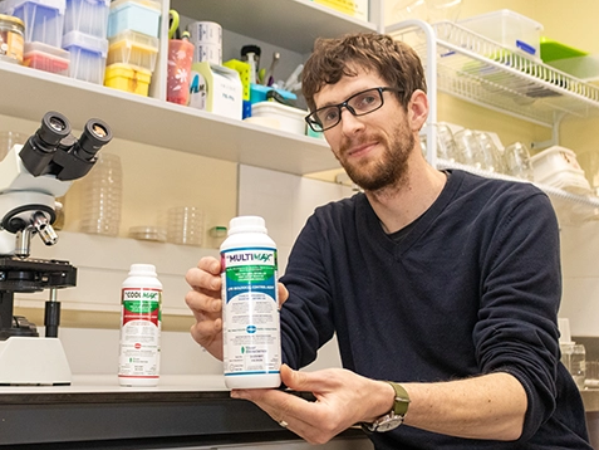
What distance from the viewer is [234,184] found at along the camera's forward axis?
221 cm

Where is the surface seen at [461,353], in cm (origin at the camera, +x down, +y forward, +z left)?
(22, 139, -28)

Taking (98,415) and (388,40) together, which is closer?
(98,415)

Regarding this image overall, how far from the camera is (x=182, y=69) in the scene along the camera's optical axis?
1.83 metres

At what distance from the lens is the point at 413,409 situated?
1078 millimetres

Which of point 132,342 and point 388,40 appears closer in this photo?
point 132,342

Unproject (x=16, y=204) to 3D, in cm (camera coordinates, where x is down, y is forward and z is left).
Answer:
(-3, 125, 45)

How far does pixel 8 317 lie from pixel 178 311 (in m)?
0.73

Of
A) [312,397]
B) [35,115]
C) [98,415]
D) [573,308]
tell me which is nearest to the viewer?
[98,415]

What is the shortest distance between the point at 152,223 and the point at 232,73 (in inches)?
17.2

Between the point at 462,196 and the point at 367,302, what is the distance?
262 millimetres

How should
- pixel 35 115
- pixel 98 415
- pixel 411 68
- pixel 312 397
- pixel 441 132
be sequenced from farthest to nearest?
pixel 441 132
pixel 35 115
pixel 411 68
pixel 312 397
pixel 98 415

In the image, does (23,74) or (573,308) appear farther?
(573,308)

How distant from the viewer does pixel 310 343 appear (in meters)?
1.49

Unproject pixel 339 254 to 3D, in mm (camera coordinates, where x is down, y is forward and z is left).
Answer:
(58, 1559, -78)

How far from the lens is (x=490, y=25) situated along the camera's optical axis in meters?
2.51

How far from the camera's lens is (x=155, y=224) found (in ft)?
6.71

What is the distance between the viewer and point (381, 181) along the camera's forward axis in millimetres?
1473

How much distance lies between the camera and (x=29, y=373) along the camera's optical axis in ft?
3.84

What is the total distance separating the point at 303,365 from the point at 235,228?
607 millimetres

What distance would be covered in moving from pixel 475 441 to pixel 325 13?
123 centimetres

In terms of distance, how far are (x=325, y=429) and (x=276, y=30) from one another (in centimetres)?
147

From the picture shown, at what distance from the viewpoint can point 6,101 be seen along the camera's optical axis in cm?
169
